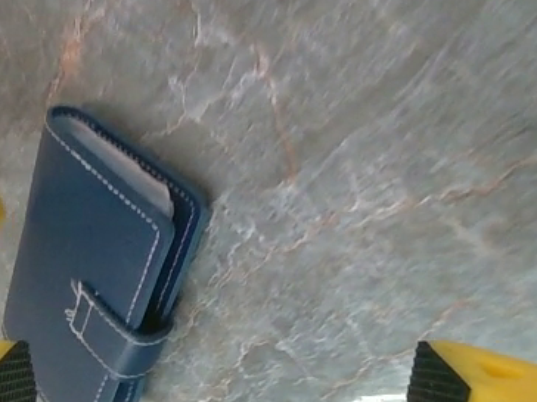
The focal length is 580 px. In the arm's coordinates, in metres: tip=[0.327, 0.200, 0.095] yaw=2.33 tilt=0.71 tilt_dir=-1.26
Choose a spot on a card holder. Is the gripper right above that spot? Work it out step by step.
Card holder: at (115, 221)
Going straight down, the gripper lands at: (399, 243)
Offset right in the image ≈ -0.084 m
Offset up in the image ≈ -0.003 m
Image right, in the arm's axes = (cos(yaw), sin(yaw)) = (cos(2.33), sin(2.33)) = (-0.688, 0.725)
Image up, in the arm's axes = (-sin(yaw), cos(yaw)) = (-0.725, -0.688)
Move = offset right * image right + offset up * image up = -0.084 * (-0.688, 0.725) + (-0.003) * (-0.725, -0.688) = (0.060, -0.059) m
Target = tip + move = (0.327, 0.200) + (0.060, -0.059) = (0.387, 0.141) m
Distance to move = sqrt(0.060^2 + (-0.059)^2) = 0.084 m
Lined up (within 0.02 m)? 0.084 >= 0.02, so no
